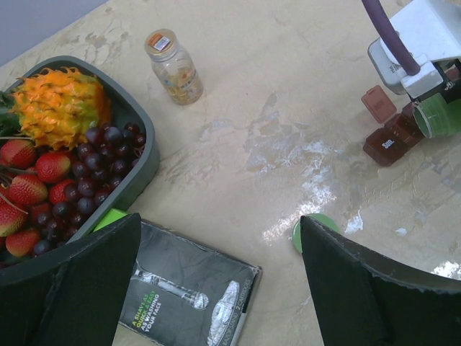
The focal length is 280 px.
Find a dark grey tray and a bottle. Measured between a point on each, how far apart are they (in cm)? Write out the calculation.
Dark grey tray: pixel (133, 180), depth ≈ 31.2 cm
Bottle: pixel (173, 68), depth ≈ 34.1 cm
Gap in the image plane ≈ 14.2 cm
Depth gap = 34.1 - 31.2 = 2.9 cm
Distance = √(gap in the image plane² + depth gap²) = √(14.2² + 2.9²) = 14.5 cm
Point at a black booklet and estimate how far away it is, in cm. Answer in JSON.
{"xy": [191, 292], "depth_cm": 26.6}
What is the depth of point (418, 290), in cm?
5.7
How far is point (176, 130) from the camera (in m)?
0.39
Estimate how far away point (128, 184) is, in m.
0.31
